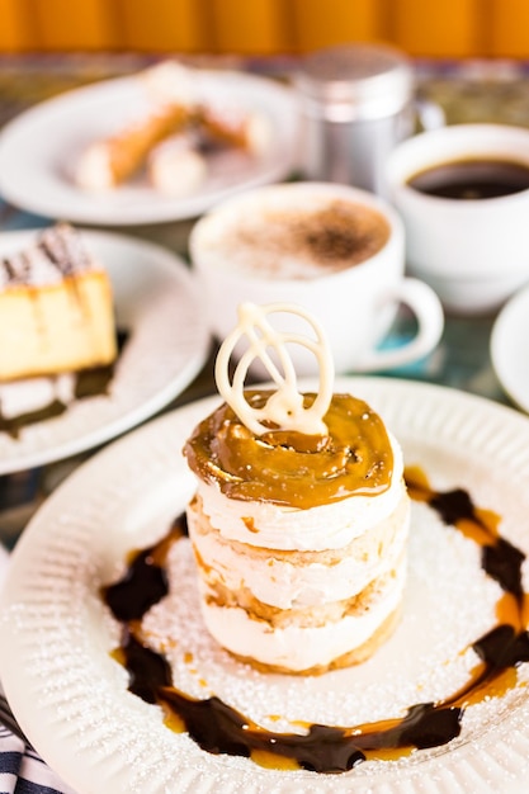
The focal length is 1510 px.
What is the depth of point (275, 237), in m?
0.748
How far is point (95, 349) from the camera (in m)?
0.760
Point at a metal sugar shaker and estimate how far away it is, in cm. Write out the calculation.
Pixel: (354, 112)
Edge pixels: (341, 182), (364, 45)
Apparent span = sqrt((364 - 341)^2 + (182 - 45)^2) = 139 px
True span: about 7.6 cm
Depth = focal length * true span / apparent span = 1510 * 7.6 / 139 = 82.6 cm
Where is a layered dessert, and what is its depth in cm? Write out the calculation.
Pixel: (296, 515)
Edge pixels: (265, 307), (319, 672)
Apparent span = sqrt((319 - 265)^2 + (672 - 307)^2) = 369 px
True span: about 13.8 cm
Depth = focal length * true span / apparent span = 1510 * 13.8 / 369 = 56.5 cm
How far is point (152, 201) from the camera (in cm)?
86.5
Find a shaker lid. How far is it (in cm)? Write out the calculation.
Pixel: (355, 81)
Edge pixels: (294, 83), (412, 80)
Apparent span = sqrt((412 - 294)^2 + (83 - 80)^2) = 118 px
True span: about 6.4 cm
Depth = focal length * true span / apparent span = 1510 * 6.4 / 118 = 81.9 cm
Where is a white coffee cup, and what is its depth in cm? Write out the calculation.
Pixel: (308, 279)
Edge pixels: (199, 221), (440, 325)
Apparent span = sqrt((440 - 199)^2 + (325 - 221)^2) = 262 px
True span: about 12.5 cm
Depth = focal length * true span / apparent span = 1510 * 12.5 / 262 = 72.0 cm
